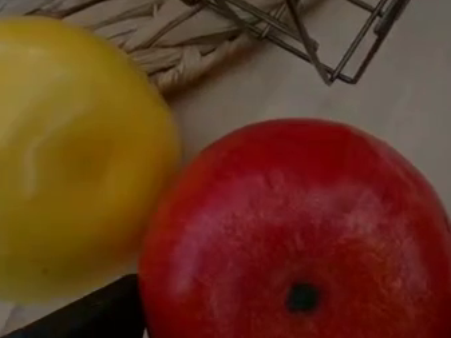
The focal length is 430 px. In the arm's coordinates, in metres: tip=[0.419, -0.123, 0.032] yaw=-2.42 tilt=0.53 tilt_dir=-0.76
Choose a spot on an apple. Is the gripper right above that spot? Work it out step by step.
Apple: pixel (301, 285)
Where the gripper would land: (308, 297)
Gap right in the image ~ -0.002 m
Gap up in the image ~ 0.002 m
Image right, in the arm's axes = (cos(yaw), sin(yaw)) = (cos(-2.42), sin(-2.42)) = (-0.751, -0.661)
Image up, in the arm's axes = (-sin(yaw), cos(yaw)) = (0.661, -0.751)
Move = gap right * image right + gap up * image up = -0.002 * (-0.751, -0.661) + 0.002 * (0.661, -0.751) = (0.003, 0.000) m
Goal = tip + move = (0.419, -0.123) + (0.003, 0.000) = (0.422, -0.123) m
Distance to move = sqrt(0.003**2 + 0.000**2) = 0.003 m
Lined up (within 0.02 m)? 0.003 < 0.02, so yes
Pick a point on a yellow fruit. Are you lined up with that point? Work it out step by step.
Yellow fruit: pixel (24, 151)
Where the gripper would land: (308, 297)
Gap right in the image ~ -0.065 m
Gap up in the image ~ 0.033 m
Image right, in the arm's axes = (cos(yaw), sin(yaw)) = (cos(-2.42), sin(-2.42)) = (-0.751, -0.661)
Image up, in the arm's axes = (-sin(yaw), cos(yaw)) = (0.661, -0.751)
Move = gap right * image right + gap up * image up = -0.065 * (-0.751, -0.661) + 0.033 * (0.661, -0.751) = (0.071, 0.018) m
Goal = tip + move = (0.419, -0.123) + (0.071, 0.018) = (0.490, -0.105) m
Distance to move = sqrt(0.071**2 + 0.018**2) = 0.073 m
Lined up (within 0.02 m)? 0.073 >= 0.02, so no
